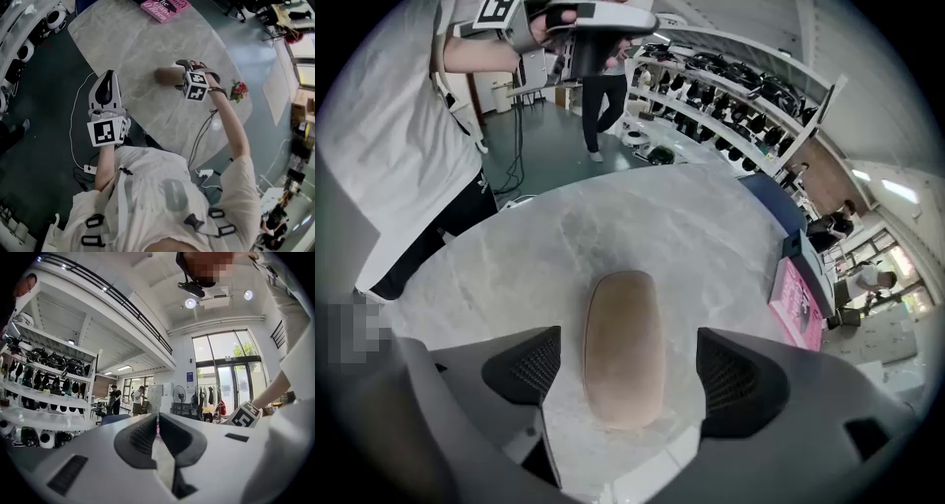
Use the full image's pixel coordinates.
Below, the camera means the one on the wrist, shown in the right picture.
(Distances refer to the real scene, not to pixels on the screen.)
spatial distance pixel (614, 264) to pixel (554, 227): 108 mm
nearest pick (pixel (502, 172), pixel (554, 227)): pixel (554, 227)
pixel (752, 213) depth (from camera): 356 mm
